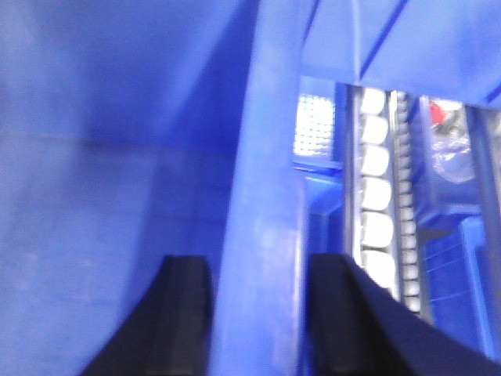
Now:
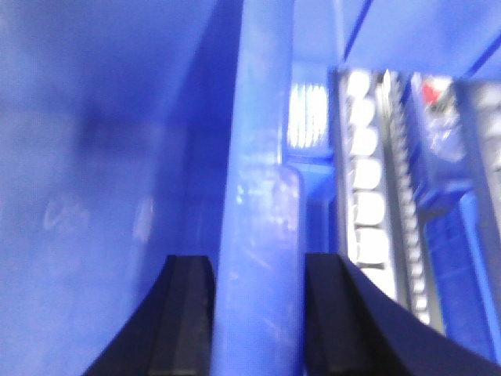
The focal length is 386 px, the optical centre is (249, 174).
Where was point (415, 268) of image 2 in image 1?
[411, 286]
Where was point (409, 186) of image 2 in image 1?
[410, 205]
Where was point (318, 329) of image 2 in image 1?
on the gripper
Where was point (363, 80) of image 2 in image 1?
[378, 99]
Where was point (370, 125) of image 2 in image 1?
[383, 145]
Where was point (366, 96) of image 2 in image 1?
[380, 115]
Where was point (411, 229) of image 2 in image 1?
[409, 248]
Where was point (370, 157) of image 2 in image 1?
[381, 176]
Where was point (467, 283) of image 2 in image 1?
[463, 307]
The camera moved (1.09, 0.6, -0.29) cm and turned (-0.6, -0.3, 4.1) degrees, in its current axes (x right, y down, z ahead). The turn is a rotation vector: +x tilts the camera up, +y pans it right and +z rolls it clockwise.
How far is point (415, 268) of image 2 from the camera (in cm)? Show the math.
Same point in image 1: (411, 286)
Lens distortion: small
Corrected for the turn = (411, 286) rotated by (0.6, 0.3, -4.1) degrees = (420, 270)
Shift in x = 420 - 415 = 5 px, too small to triangulate
Depth by eye: about 89.2 cm
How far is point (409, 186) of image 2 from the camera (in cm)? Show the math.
Same point in image 1: (410, 205)
Lens distortion: small
Corrected for the turn = (410, 205) rotated by (0.6, 0.3, -4.1) degrees = (414, 189)
Shift in x = 414 - 409 = 5 px, too small to triangulate
Depth by eye: about 97.4 cm
